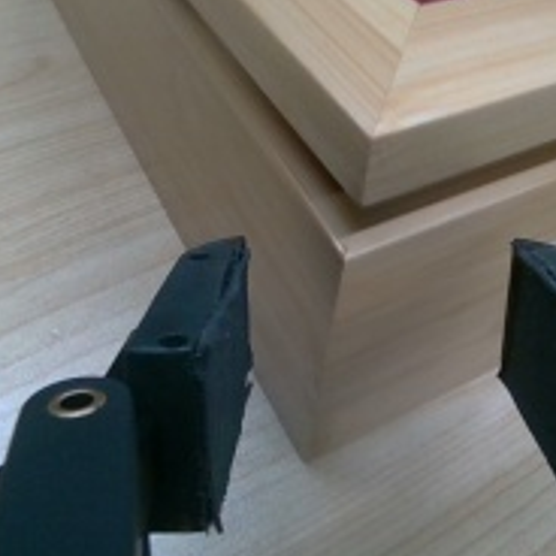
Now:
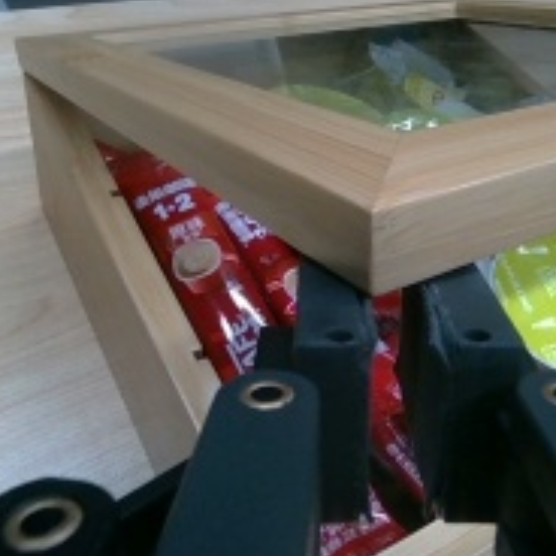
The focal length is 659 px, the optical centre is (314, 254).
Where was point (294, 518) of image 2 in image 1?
on the gripper
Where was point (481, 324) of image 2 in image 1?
on the gripper
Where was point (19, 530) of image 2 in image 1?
on the gripper
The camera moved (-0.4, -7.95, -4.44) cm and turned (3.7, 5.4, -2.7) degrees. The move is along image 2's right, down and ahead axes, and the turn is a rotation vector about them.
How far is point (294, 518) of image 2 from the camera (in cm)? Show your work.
Match in image 1: it moves with the camera, so can't triangulate
Depth ≈ 5.4 cm
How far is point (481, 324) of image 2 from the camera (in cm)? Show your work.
Match in image 1: it moves with the camera, so can't triangulate
Depth ≈ 7.8 cm
